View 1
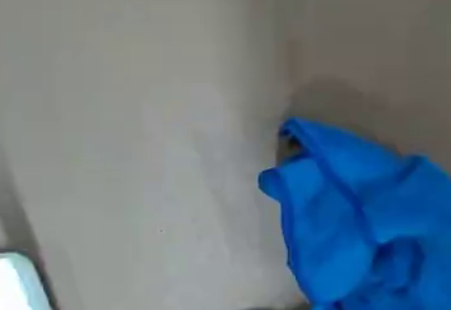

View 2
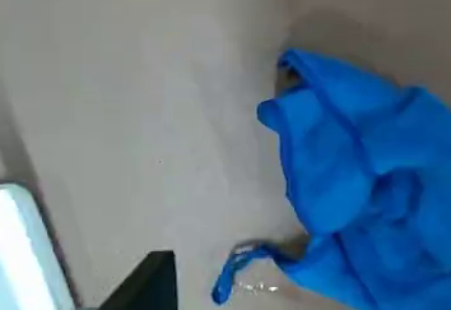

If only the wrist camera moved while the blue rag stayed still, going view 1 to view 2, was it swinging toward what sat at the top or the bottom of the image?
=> The bottom.
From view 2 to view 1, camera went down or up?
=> Up.
